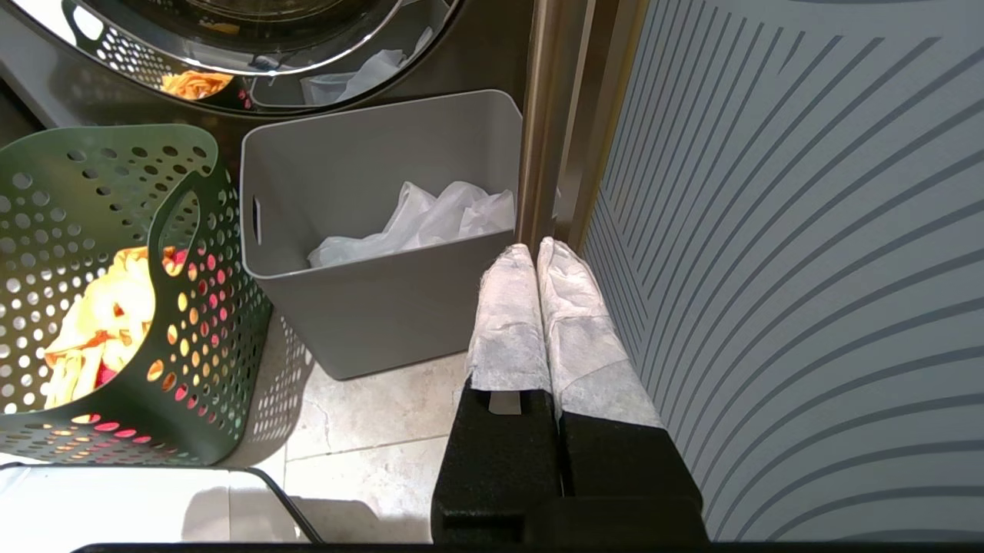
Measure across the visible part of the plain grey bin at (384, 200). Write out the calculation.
True span ≈ 36.9 cm
Edge pixels: (369, 108), (411, 362)
Apparent span = √((411 − 369)² + (362 − 108)²) = 257 px
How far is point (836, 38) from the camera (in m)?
0.164
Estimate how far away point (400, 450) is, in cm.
70.3
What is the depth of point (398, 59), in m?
0.640
